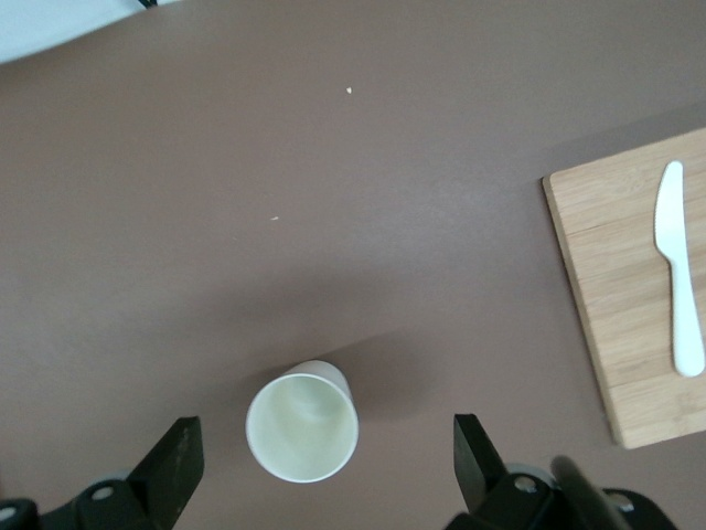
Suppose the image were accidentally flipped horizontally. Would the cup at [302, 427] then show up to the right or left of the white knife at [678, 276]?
right
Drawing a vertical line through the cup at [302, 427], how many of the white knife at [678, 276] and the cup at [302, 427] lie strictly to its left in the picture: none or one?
none
